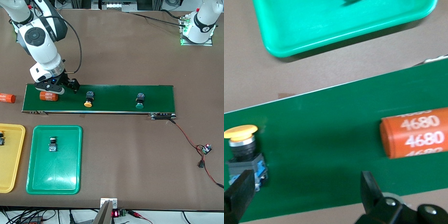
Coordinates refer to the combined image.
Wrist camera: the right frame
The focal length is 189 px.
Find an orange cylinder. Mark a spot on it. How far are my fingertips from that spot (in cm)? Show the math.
Where the fingertips would meet: pixel (309, 176), depth ≈ 16.4 cm
Orange cylinder: pixel (427, 131), depth ≈ 18.5 cm
Forward = object depth − fingertip depth = 18.5 − 16.4 = 2.1 cm
Right of the fingertips ≈ 11.6 cm
Down from the fingertips ≈ -3.6 cm
Distance = √(forward² + right² + down²) = √(2.1² + 11.6² + (-3.6)²) = 12.3 cm
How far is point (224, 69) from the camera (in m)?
0.317
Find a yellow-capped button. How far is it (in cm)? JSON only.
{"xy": [243, 151], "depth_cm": 22.5}
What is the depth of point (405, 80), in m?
0.219
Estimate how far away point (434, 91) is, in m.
0.217
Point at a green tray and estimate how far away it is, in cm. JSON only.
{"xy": [311, 29], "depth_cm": 29.6}
